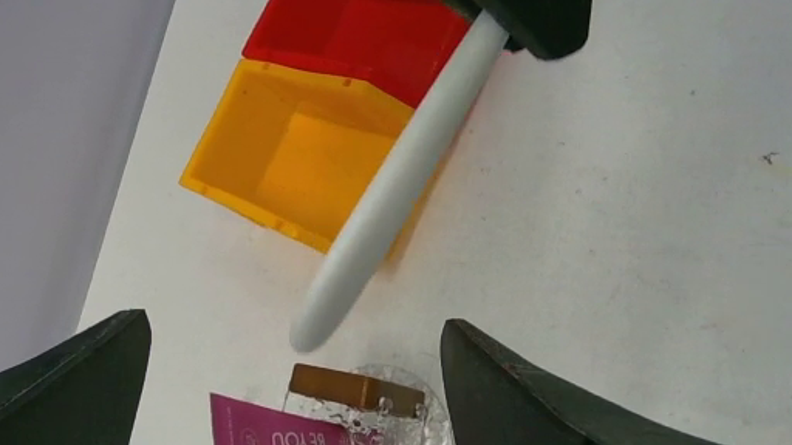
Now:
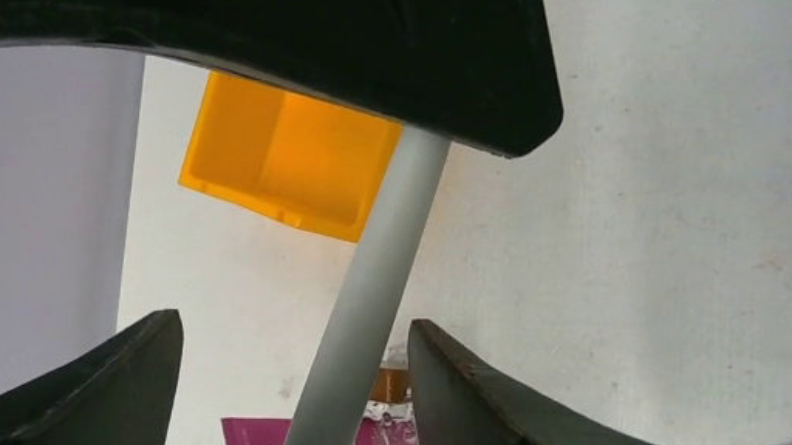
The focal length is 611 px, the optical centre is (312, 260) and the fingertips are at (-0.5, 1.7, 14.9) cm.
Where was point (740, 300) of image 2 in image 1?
[684, 355]
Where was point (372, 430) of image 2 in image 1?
[340, 434]
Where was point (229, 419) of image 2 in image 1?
[216, 395]
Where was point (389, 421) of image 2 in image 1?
[358, 427]
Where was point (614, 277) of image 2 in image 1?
[576, 324]
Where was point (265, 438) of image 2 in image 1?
[245, 419]
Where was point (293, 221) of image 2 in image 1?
[290, 231]
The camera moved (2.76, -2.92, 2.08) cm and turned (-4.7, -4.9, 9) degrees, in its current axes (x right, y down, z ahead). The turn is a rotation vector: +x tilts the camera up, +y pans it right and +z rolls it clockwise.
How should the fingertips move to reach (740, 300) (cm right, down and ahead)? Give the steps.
Match in image 1: (684, 355)
Lens distortion: small
Without the rotation = (684, 355) rotated by (4.7, 4.9, -9) degrees = (764, 242)
Parallax in y = 242 − 300 = -58 px
Pixels from centre = 242 − 260 = -18 px
Depth = (focal length × move down − pixels from centre × move ahead) ÷ parallax = (611 × (-2.92) − (-18) × 2.08) ÷ (-58) = (-1784.12 − (-37.44)) ÷ (-58) = -1746.68 ÷ (-58) = 30.1 cm
Right of the camera ≈ 21.4 cm
Down from the camera ≈ 2.0 cm
Offset = (right, down, depth) − fingertips = (21.4, 2.0, 30.1) − (-0.5, 1.7, 14.9) = (21.9, 0.3, 15.2) cm
Would closing now pinch that exact spot? no
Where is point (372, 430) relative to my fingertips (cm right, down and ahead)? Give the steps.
Match in image 1: (340, 434)
Lens distortion: small
Without the rotation = (340, 434) rotated by (4.7, 4.9, -9) degrees = (414, 372)
Parallax in y = 372 − 430 = -58 px
Pixels from centre = 372 − 260 = 112 px
Depth = (focal length × move down − pixels from centre × move ahead) ÷ parallax = (611 × (-2.92) − 112 × 2.08) ÷ (-58) = (-1784.12 − 232.96) ÷ (-58) = -2017.08 ÷ (-58) = 34.8 cm
Right of the camera = (x − centre x) × depth ÷ focal length = (372 − 312) × 34.8 ÷ 611 = 3.4 cm
Down from the camera = (y − centre y) × depth ÷ focal length = (430 − 260) × 34.8 ÷ 611 = 9.7 cm
Offset = (right, down, depth) − fingertips = (3.4, 9.7, 34.8) − (-0.5, 1.7, 14.9) = (3.9, 8.0, 19.9) cm
Would closing now pinch that exact spot? no
